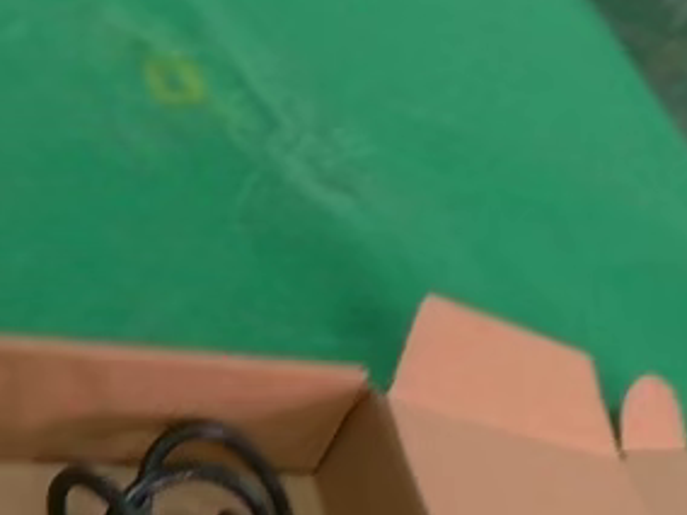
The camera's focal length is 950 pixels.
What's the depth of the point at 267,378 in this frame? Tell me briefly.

I'd estimate 13.3 inches.

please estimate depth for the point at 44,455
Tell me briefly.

Roughly 12.7 inches from the viewpoint.

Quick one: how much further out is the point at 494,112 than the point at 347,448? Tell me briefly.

Roughly 11.3 inches.

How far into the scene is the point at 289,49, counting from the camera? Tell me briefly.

23.2 inches, roughly.

